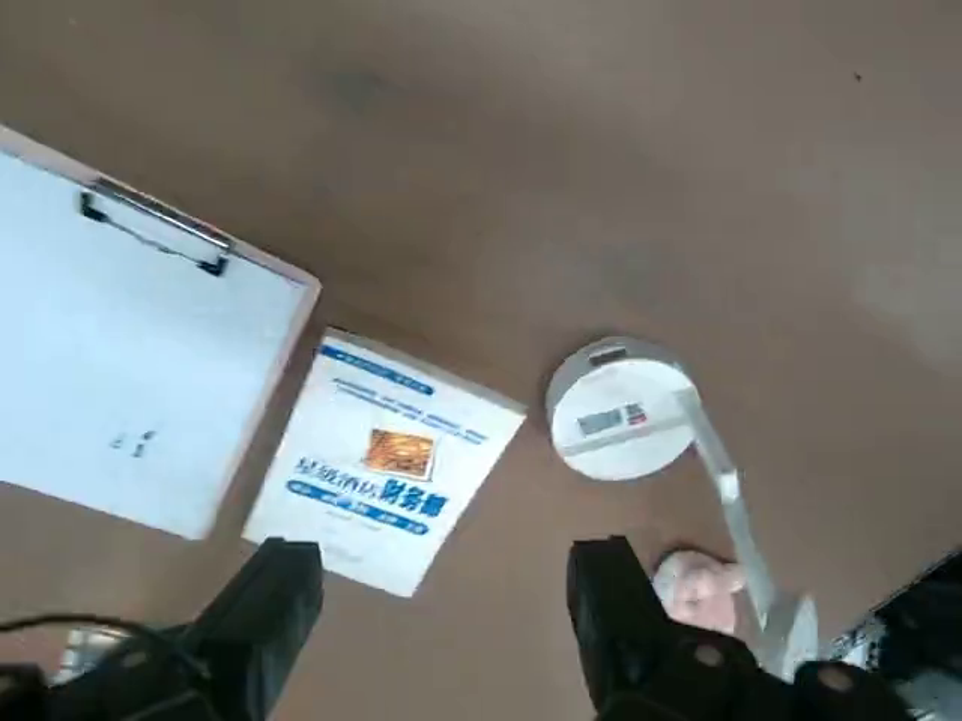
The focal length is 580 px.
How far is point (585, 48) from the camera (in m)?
0.349
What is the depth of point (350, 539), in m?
0.544
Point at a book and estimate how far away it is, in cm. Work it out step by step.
Position in the image: (387, 458)
Edge pixels: (286, 430), (469, 502)
Size in pixels = √((469 - 286)² + (502 - 430)²) = 197 px
True size ≈ 16.9 cm
Depth = focal length · true size / size in pixels = 580 · 16.9 / 197 = 49.8 cm
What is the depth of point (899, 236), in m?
0.419
